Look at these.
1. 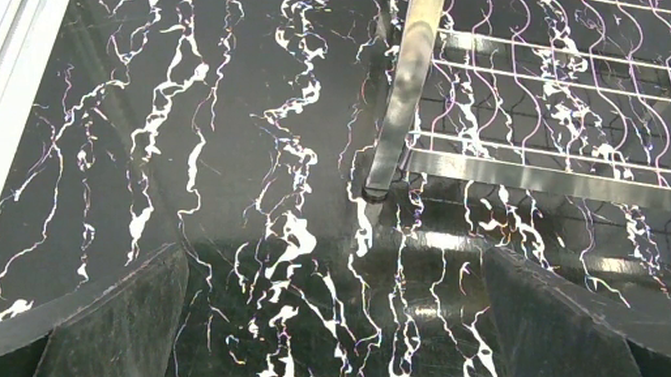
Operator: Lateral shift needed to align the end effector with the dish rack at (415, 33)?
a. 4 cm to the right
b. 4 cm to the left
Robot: a
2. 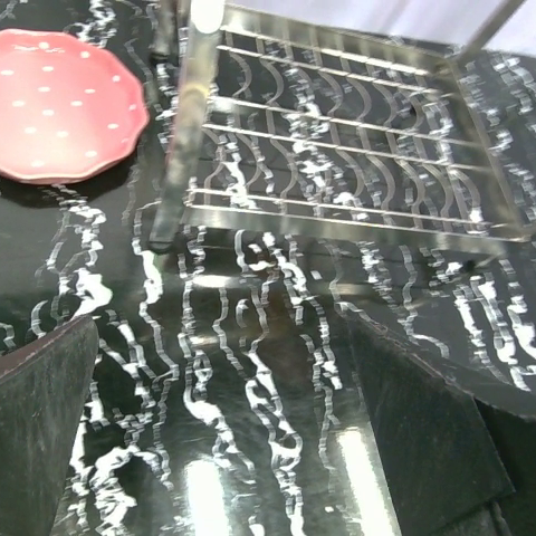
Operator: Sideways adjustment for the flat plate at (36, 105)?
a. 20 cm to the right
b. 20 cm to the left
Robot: b
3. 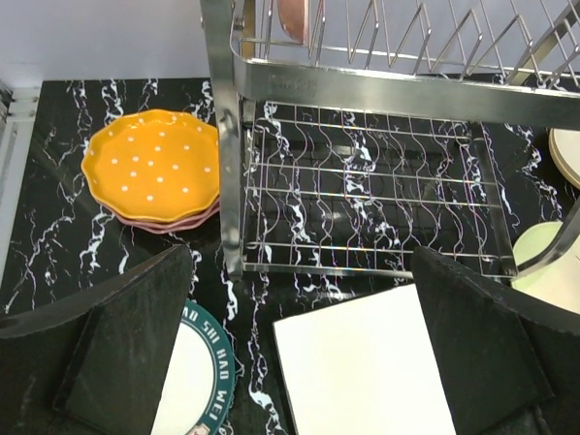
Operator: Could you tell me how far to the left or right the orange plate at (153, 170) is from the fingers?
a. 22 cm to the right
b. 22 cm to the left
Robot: b
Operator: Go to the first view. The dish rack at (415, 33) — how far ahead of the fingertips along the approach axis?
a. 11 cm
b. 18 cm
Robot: b
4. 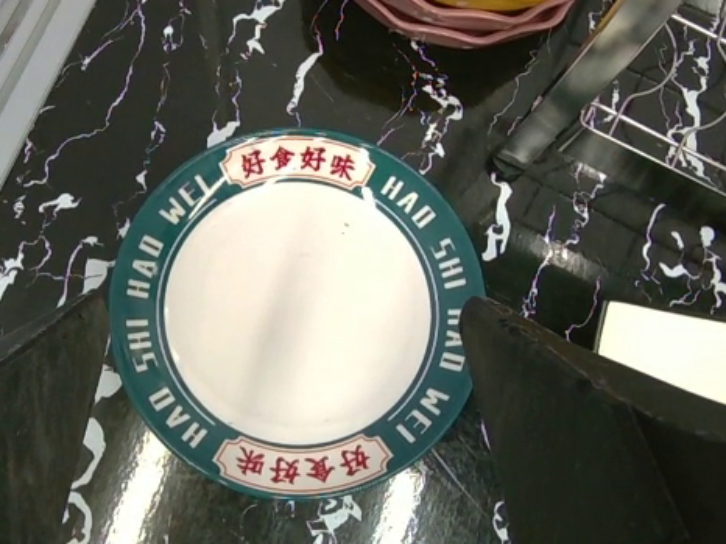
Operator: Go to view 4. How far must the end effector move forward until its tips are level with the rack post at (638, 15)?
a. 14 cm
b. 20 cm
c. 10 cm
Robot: a
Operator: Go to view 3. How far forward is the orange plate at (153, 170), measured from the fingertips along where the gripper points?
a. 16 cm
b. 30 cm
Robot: b
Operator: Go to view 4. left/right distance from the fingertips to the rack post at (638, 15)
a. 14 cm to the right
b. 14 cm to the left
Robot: a
